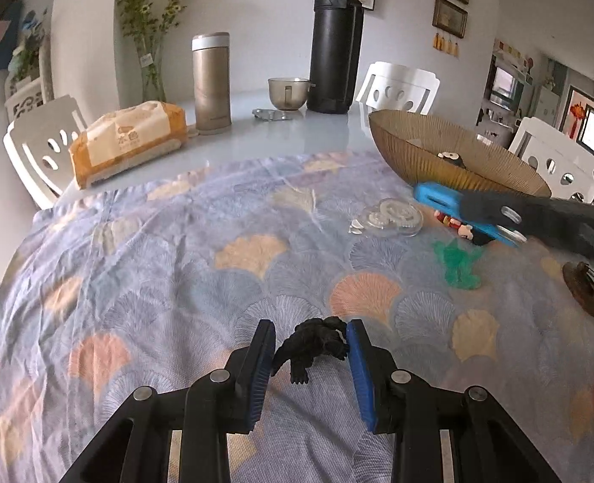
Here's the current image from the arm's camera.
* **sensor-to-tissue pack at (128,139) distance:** 303 mm
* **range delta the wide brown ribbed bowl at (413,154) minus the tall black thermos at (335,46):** -249 mm
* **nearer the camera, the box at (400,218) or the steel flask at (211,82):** The box
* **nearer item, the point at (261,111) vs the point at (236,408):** The point at (236,408)
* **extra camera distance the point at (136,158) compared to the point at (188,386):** 206 mm
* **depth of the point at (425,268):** 193 mm
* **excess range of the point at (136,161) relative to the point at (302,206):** 75 mm
